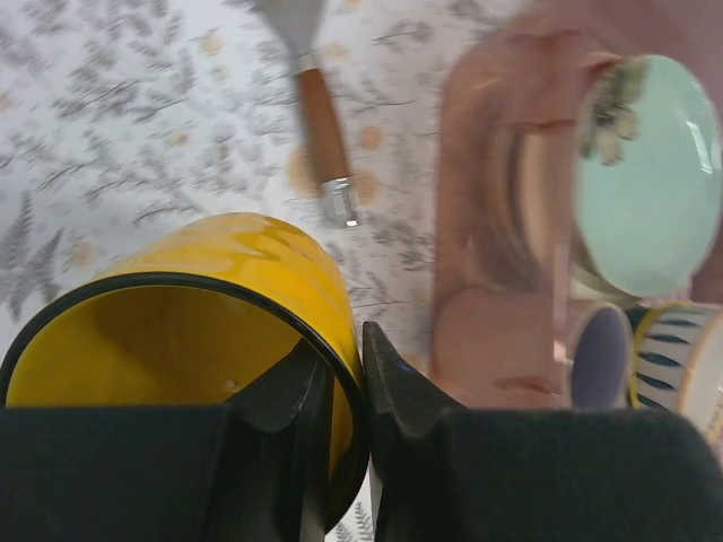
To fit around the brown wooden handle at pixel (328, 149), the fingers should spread 1 inch.
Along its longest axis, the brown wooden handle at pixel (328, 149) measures 3 inches.
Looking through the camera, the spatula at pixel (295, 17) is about 12 inches away.
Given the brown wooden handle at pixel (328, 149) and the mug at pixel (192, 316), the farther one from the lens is the brown wooden handle.
